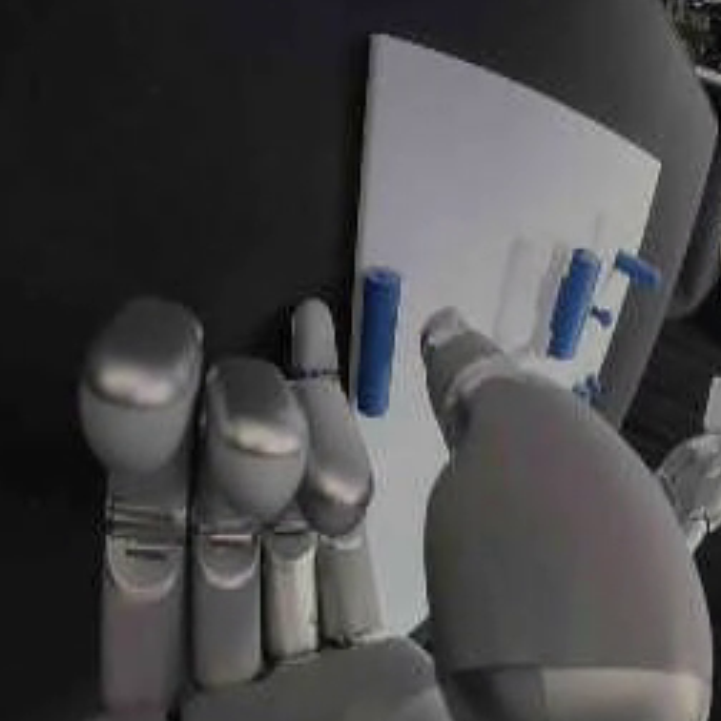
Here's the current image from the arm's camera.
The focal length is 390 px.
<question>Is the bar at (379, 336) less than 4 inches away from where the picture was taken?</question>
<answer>No.</answer>
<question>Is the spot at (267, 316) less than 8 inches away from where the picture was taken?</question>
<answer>Yes.</answer>
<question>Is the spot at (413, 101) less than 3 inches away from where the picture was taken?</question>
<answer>No.</answer>
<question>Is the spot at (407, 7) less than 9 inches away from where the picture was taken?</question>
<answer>Yes.</answer>
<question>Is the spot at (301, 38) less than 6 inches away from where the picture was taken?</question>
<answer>Yes.</answer>
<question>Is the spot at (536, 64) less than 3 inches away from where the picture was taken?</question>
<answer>No.</answer>
